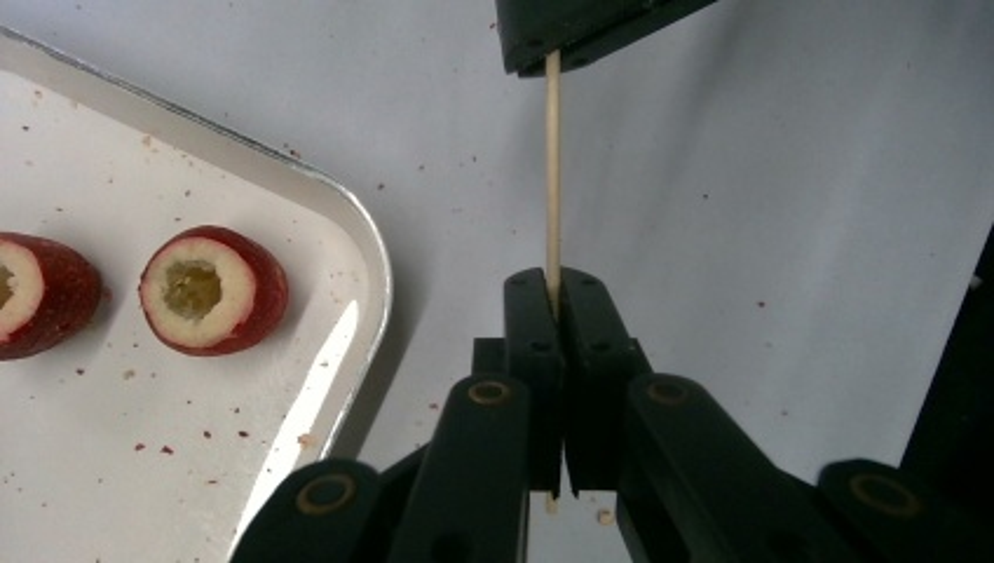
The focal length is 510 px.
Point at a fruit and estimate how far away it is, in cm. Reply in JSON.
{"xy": [212, 289], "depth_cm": 11.9}
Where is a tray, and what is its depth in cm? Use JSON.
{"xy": [153, 437], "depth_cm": 13.1}
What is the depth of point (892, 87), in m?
0.142
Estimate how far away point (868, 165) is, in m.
0.140
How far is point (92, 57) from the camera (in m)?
0.139
